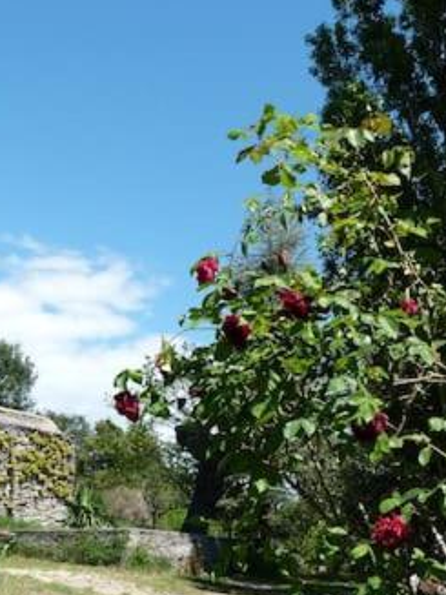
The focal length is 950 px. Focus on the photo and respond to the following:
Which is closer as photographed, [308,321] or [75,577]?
[308,321]

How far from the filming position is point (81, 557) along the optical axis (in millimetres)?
14957

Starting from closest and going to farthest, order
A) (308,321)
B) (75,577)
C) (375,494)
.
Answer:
(308,321) → (375,494) → (75,577)

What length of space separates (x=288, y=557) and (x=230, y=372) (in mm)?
762

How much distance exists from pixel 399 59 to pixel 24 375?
3974cm

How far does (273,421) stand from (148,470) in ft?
85.5

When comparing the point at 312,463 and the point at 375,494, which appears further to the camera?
the point at 375,494

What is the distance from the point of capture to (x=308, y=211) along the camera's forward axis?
3.59 m

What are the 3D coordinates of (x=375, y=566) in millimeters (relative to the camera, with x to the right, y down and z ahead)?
(512, 899, 3109)

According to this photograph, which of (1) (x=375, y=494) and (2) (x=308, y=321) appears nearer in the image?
(2) (x=308, y=321)

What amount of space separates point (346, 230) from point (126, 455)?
85.5 ft

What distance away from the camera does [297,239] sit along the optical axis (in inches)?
707

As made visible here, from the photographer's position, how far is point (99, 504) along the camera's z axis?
19991 millimetres

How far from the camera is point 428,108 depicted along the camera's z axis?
13201mm

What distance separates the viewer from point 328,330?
328 cm

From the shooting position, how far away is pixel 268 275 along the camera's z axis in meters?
3.47

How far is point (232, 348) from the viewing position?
3505 millimetres

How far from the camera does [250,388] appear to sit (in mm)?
3562

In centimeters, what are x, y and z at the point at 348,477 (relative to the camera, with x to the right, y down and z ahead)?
(61, 87, 454)

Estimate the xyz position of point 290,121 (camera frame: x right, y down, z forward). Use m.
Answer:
(0.24, -0.62, 3.48)

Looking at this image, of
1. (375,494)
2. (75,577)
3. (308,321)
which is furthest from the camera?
(75,577)

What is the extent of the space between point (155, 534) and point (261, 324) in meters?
12.9

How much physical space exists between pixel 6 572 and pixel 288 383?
27.0ft
